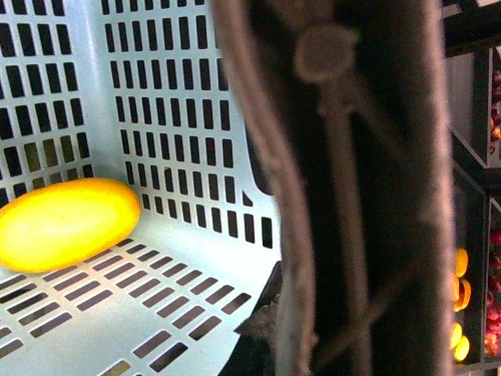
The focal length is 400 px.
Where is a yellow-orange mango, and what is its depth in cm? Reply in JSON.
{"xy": [61, 224], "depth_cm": 27.3}
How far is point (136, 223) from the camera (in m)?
0.328
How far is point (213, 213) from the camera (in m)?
0.303
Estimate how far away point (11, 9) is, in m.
0.257
